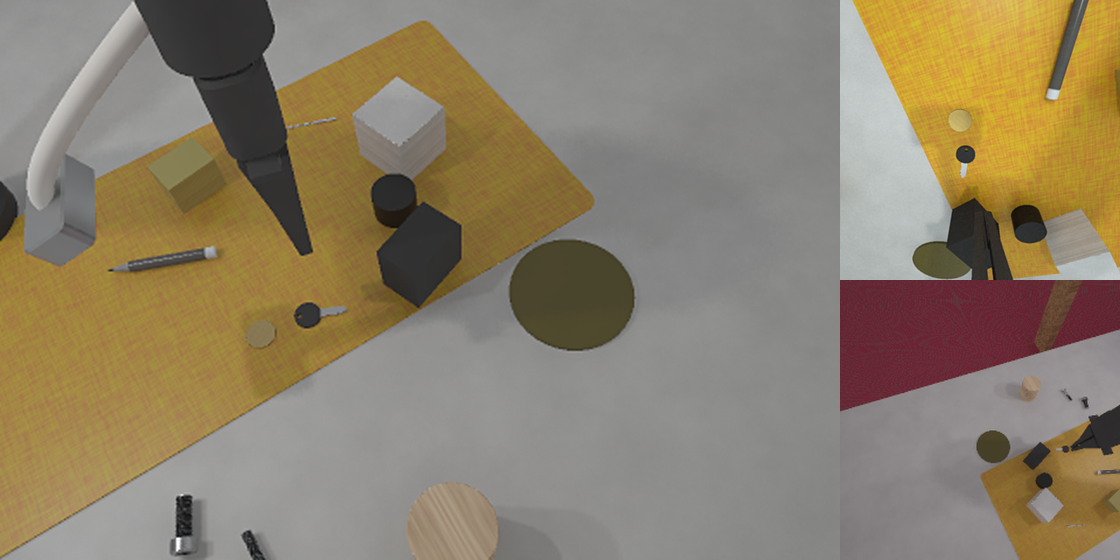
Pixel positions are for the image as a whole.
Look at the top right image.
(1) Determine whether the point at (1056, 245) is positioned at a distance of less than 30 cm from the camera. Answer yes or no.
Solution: Yes
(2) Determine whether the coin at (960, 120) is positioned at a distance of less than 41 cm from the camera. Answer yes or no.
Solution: Yes
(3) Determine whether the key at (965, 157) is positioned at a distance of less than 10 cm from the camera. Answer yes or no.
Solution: No
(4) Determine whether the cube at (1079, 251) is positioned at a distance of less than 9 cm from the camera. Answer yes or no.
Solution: No
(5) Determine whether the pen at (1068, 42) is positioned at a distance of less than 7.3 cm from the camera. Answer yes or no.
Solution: No
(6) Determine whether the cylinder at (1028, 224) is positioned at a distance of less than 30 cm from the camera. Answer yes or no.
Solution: Yes
